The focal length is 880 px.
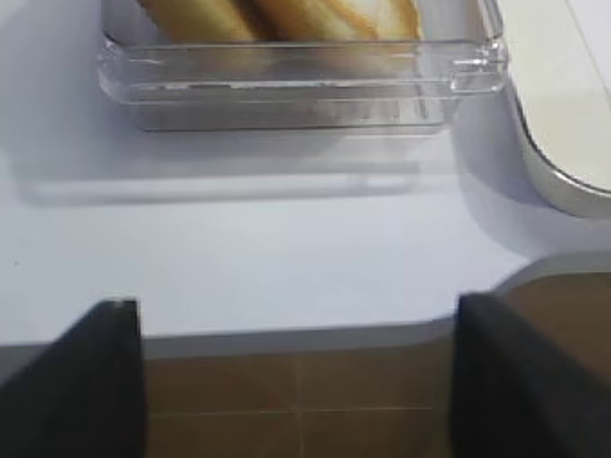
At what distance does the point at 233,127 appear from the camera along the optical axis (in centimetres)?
31.8

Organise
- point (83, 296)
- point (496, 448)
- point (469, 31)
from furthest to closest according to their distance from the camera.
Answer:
point (469, 31), point (83, 296), point (496, 448)

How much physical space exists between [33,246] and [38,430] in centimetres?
22.1

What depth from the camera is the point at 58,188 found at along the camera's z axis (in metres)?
0.31

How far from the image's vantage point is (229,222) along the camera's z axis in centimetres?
30.5

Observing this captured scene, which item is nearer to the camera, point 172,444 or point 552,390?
point 552,390

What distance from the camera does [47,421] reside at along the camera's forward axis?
0.280ft

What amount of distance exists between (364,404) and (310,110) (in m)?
0.81

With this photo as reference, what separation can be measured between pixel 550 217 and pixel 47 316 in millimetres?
176

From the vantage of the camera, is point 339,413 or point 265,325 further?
point 339,413

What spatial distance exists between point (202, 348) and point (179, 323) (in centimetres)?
1.1

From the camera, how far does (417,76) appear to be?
0.964 feet

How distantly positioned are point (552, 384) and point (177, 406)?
1003 mm

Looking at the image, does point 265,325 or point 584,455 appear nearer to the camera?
point 584,455

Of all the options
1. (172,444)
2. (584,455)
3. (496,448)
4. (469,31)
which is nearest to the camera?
(584,455)

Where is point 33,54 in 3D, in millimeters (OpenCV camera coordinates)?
(-105, -67, 337)

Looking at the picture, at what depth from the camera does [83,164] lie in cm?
31.3

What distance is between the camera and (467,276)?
0.30m

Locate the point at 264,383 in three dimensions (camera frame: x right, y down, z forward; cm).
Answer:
(-5.1, 18.7, 108.4)

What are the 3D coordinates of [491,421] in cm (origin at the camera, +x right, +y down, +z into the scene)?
(2.1, 2.2, 10.4)

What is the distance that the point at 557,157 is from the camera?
328mm

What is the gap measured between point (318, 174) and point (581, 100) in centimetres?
11.0

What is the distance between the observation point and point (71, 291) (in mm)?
287
